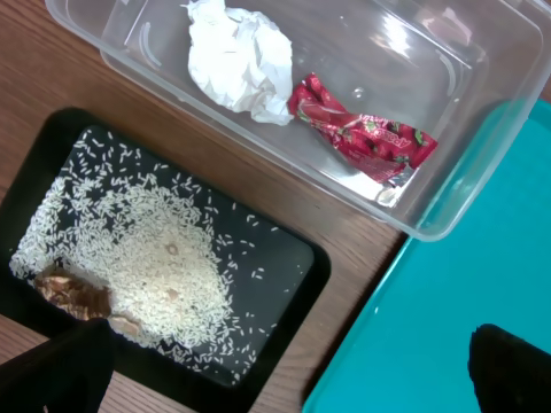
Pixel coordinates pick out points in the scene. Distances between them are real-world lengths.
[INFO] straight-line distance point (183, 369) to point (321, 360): 13.8 cm
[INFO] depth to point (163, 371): 36.8 cm
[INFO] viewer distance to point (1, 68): 34.4 cm
